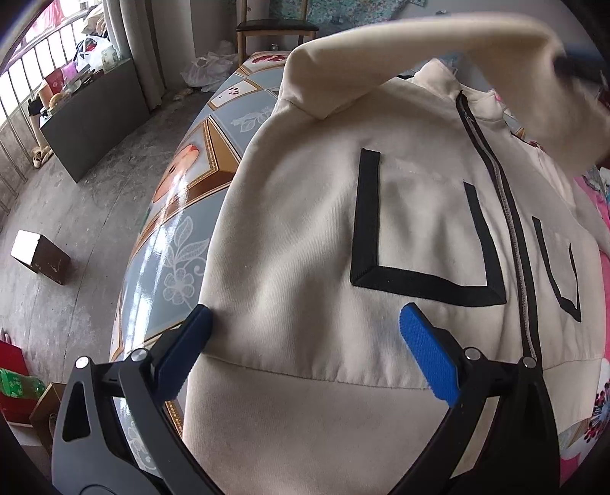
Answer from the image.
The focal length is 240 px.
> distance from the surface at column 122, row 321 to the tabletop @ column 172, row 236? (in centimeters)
7.5 centimetres.
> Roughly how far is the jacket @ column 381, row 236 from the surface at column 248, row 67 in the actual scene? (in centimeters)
36.8 centimetres.
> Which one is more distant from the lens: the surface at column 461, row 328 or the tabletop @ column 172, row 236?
The tabletop @ column 172, row 236.
